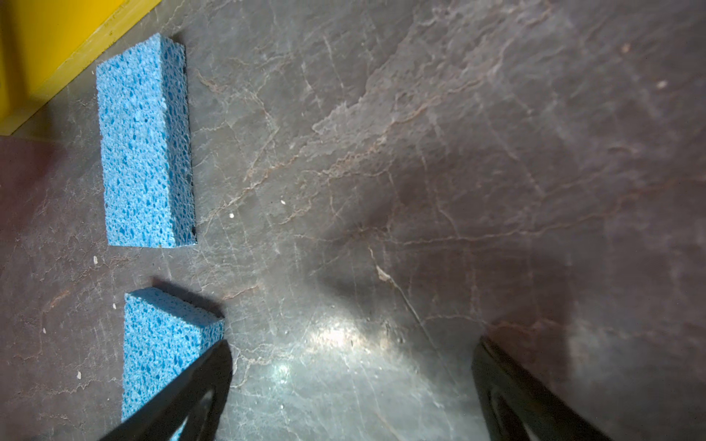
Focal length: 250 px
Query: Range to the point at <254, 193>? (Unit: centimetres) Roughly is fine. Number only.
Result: 14
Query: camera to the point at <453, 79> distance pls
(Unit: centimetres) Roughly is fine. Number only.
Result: 10
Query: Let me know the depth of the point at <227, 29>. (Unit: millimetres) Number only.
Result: 142
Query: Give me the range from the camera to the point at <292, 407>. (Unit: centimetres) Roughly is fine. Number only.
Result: 14
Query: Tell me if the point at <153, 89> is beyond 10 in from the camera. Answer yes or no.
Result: no
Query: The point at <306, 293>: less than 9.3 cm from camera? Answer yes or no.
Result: no
